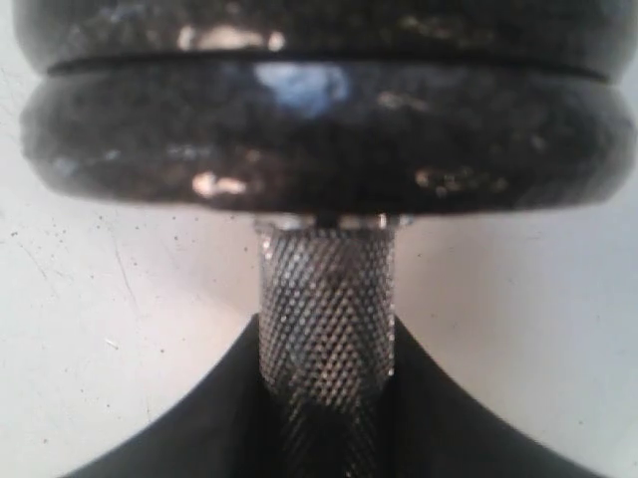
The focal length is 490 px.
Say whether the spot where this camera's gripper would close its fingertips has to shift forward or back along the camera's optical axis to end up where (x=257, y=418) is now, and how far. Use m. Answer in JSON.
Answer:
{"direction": "back", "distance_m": 0.039}

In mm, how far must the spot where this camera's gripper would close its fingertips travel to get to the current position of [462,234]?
54

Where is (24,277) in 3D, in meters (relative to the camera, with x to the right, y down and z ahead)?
(-0.091, 0.019, 0.154)

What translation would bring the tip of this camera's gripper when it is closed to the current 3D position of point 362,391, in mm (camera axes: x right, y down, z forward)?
(5, -4, -42)

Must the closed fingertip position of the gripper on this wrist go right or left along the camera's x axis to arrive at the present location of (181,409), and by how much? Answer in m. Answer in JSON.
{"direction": "left", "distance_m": 0.023}

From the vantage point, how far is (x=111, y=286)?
0.152 meters

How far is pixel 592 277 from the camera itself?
14.1 cm

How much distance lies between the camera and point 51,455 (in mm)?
158

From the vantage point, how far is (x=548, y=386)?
145 millimetres

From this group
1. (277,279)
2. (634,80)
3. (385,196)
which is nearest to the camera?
(385,196)

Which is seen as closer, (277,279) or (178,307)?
(277,279)

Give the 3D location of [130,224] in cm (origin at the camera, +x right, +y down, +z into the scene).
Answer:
(-5.6, 0.2, 14.8)

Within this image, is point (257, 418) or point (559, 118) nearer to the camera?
point (559, 118)

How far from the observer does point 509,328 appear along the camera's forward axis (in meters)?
0.144

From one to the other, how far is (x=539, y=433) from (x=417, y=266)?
2.39 inches

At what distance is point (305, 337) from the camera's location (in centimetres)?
7.5

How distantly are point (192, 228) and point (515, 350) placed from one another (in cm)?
10.2

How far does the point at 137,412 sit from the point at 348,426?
103 mm

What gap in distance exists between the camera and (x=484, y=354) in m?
0.146

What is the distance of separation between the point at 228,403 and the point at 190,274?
0.255 ft

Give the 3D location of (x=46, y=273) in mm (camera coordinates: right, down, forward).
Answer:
(-84, 17, 153)

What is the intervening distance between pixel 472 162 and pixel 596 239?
0.106 m

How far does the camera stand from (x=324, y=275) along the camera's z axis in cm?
7.4

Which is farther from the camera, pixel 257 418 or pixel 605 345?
pixel 605 345

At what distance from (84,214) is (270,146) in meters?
0.115

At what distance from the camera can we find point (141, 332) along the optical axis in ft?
0.506

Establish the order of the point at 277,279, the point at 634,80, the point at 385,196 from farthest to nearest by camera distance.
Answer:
the point at 634,80 → the point at 277,279 → the point at 385,196
